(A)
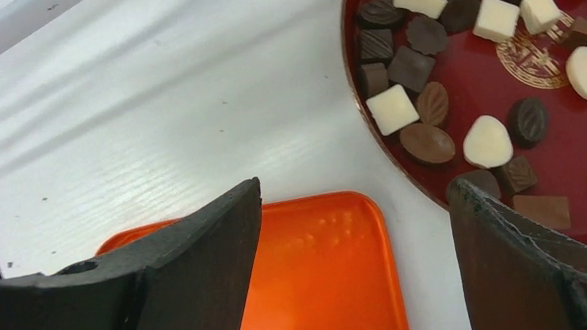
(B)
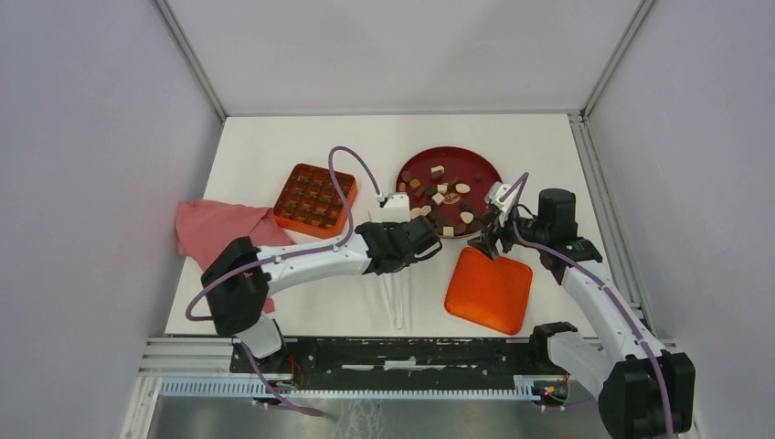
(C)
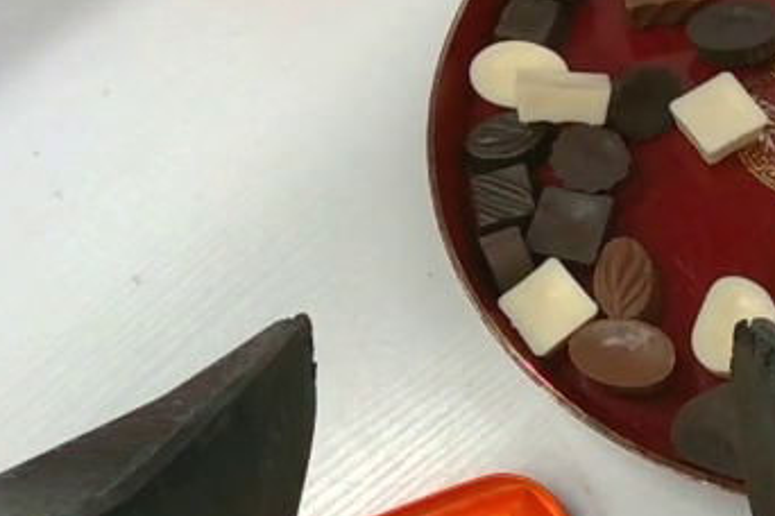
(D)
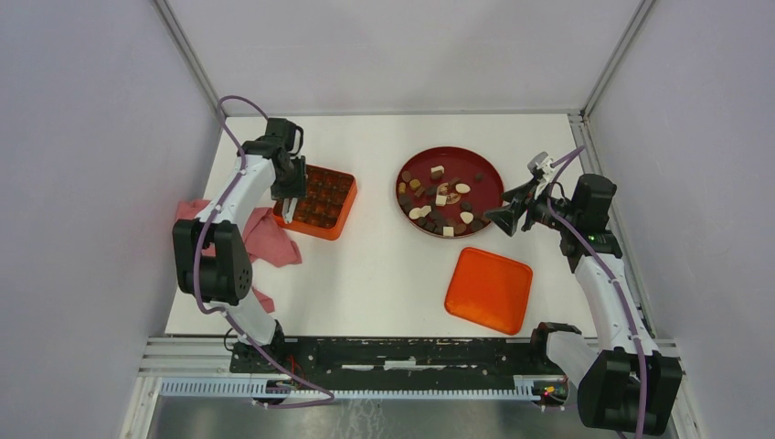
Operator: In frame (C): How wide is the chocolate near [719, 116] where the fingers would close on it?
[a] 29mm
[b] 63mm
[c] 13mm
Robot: a
